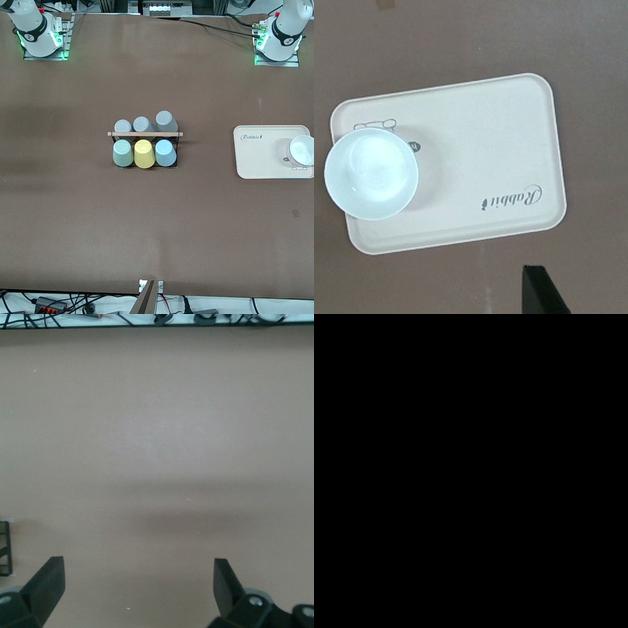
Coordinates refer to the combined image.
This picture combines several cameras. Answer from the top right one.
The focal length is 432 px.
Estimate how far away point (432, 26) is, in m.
0.584
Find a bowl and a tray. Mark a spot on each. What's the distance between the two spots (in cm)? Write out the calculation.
Bowl: pixel (371, 176), depth ~ 58.5 cm
Tray: pixel (487, 153), depth ~ 59.7 cm
Gap across the image ~ 16.2 cm
Depth gap = 59.7 - 58.5 = 1.2 cm
Straight-line distance = sqrt(gap across the image**2 + depth gap**2) = sqrt(16.2**2 + 1.2**2) = 16.2 cm
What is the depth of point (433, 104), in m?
0.592
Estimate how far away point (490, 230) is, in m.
0.605
